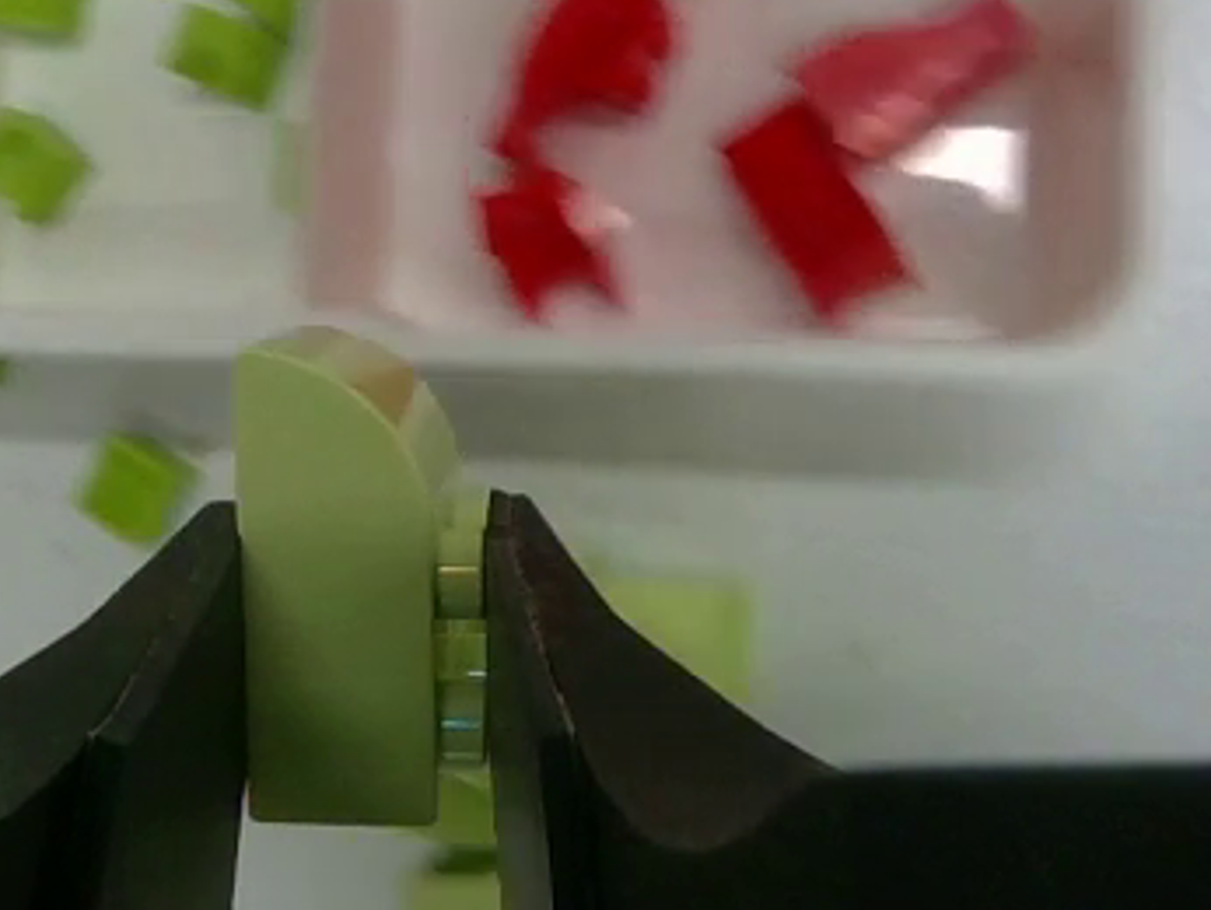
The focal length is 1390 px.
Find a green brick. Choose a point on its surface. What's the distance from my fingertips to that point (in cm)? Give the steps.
Where the fingertips would meet: at (371, 528), depth: about 14.9 cm
Green brick: at (337, 586), depth: about 13.0 cm
Forward = object depth - fingertip depth = 13.0 - 14.9 = -1.9 cm
Right of the fingertips: about -0.3 cm
Down from the fingertips: about 0.3 cm
Straight-line distance = sqrt(forward^2 + right^2 + down^2) = sqrt((-1.9)^2 + (-0.3)^2 + 0.3^2) = 1.9 cm
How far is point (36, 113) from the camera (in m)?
0.279
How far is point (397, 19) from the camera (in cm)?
25.3
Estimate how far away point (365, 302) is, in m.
0.242
